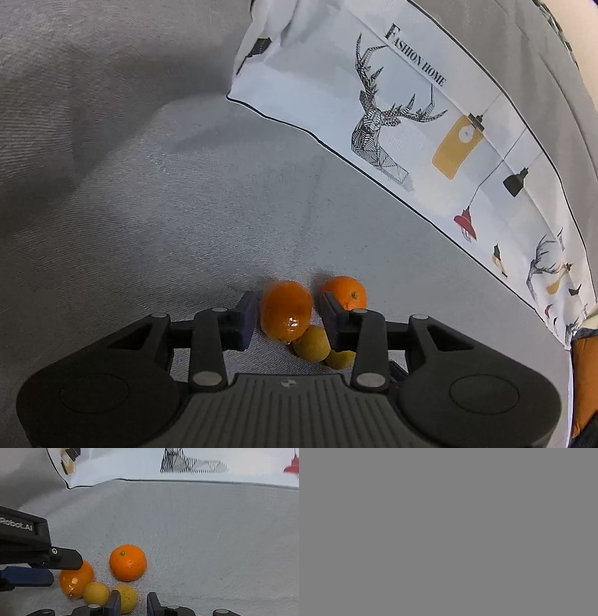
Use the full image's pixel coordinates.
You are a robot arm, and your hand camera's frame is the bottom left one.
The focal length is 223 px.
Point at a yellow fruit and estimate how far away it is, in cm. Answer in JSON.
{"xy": [127, 598], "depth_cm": 19.6}
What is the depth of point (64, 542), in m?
0.287
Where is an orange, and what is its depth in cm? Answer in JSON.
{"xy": [76, 578], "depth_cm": 20.9}
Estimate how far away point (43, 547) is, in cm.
13.2
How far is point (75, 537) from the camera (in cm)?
29.1
